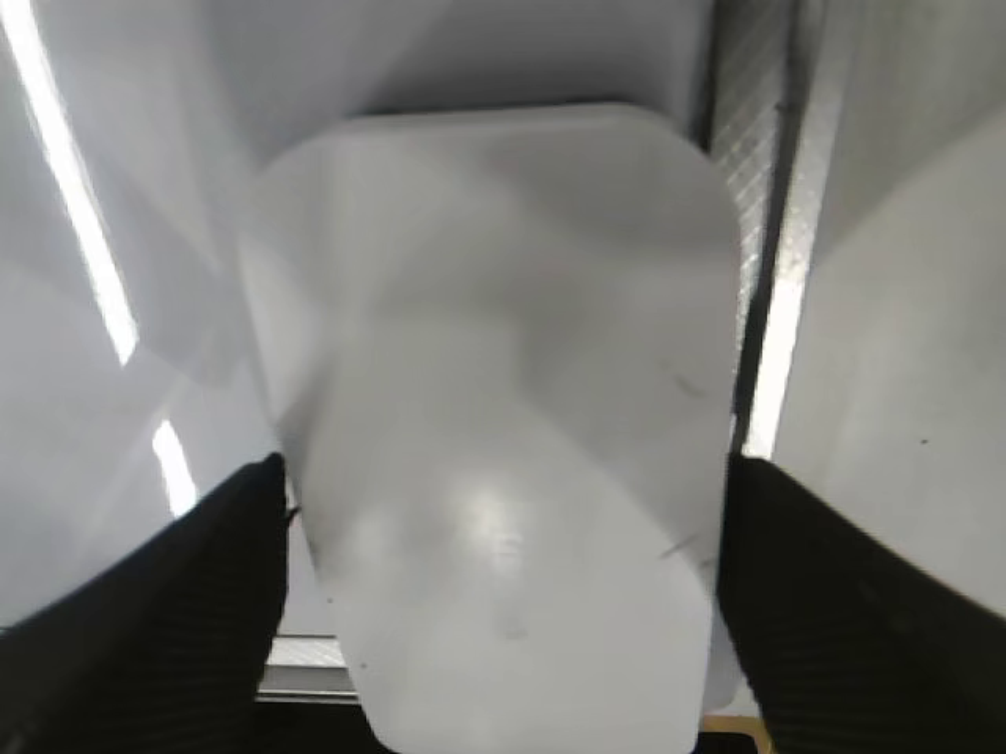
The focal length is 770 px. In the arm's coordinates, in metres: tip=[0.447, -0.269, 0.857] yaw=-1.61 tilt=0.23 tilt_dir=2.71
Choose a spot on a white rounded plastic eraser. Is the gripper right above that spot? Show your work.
White rounded plastic eraser: at (503, 395)
Spot straight below the gripper: (499, 510)
Error right in the image ≈ 0.001 m
Error up in the image ≈ 0.023 m
Image right, in the arm's axes = (cos(yaw), sin(yaw)) = (cos(-1.61), sin(-1.61)) = (-0.039, -0.999)
Image up, in the arm's axes = (-sin(yaw), cos(yaw)) = (0.999, -0.039)
Move = error right × image right + error up × image up = 0.001 × (-0.039, -0.999) + 0.023 × (0.999, -0.039) = (0.023, -0.002) m
Goal = tip + move = (0.447, -0.269) + (0.023, -0.002) = (0.470, -0.271) m
Distance to move = √(0.023² + (-0.002)²) = 0.023 m
Lined up (within 0.02 m)? 0.023 ≥ 0.02, so no
